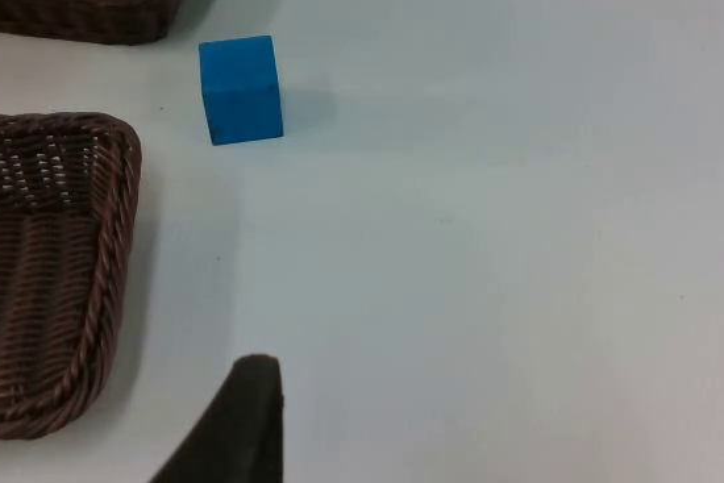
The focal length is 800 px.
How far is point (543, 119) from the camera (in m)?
0.539
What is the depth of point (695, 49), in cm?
57.7
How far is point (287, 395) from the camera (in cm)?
41.7
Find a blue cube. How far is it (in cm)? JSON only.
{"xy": [241, 91], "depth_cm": 50.1}
